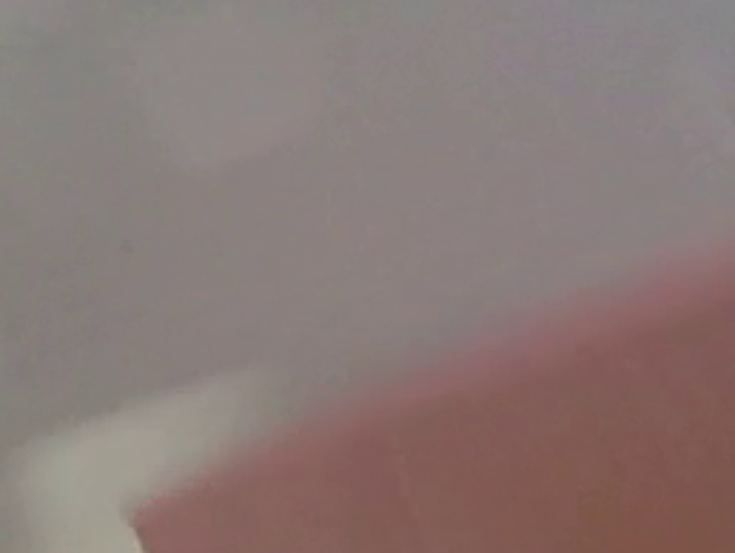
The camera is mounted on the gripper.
> I want to know how far the spot at pixel (155, 29) is from the spot at pixel (38, 548). [millimetres] Use a full sentence.
The distance from the spot at pixel (155, 29) to the spot at pixel (38, 548) is 79mm.
> How far into the scene is the spot at pixel (55, 64), counting from the camera (millimetres)? Use a full sentence.
The distance between the camera and the spot at pixel (55, 64) comes out to 154mm.
> Compute the depth of the spot at pixel (155, 29) in camera coordinates. [millimetres] Use a full sentence.
The spot at pixel (155, 29) sits 167mm from the camera.
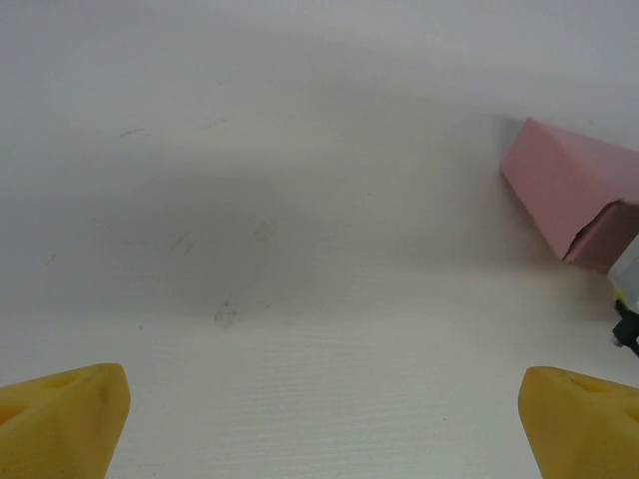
> I want to know how far the spot at pixel (370, 395) is from the spot at pixel (584, 411). [millimetres] Use a full sentence.
The distance from the spot at pixel (370, 395) to the spot at pixel (584, 411) is 160mm.
> How far into the scene is the spot at pixel (480, 302), counting from the camera (millimetres)? Use a full sentence.
The distance between the camera and the spot at pixel (480, 302) comes out to 249mm.
> Compute the depth of the spot at pixel (228, 189) in camera coordinates. [millimetres] Use a full sentence.
The spot at pixel (228, 189) sits 237mm from the camera.
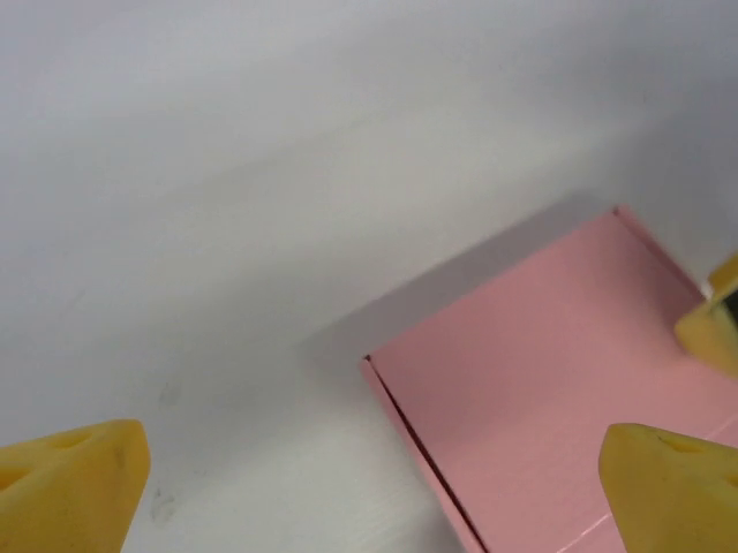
> I want to know how far the spot at pixel (482, 83) is from the spot at pixel (534, 39). [millimetres] Use a full sentence.
The distance from the spot at pixel (482, 83) to the spot at pixel (534, 39) is 54mm.
> How far into the scene is the spot at pixel (501, 55), counting from the camera (millimetres)? Use a full sentence.
The distance between the camera and the spot at pixel (501, 55) comes out to 303mm.
> Compute the depth of the spot at pixel (534, 39) in camera coordinates. [millimetres] Use a full sentence.
The spot at pixel (534, 39) sits 307mm from the camera.
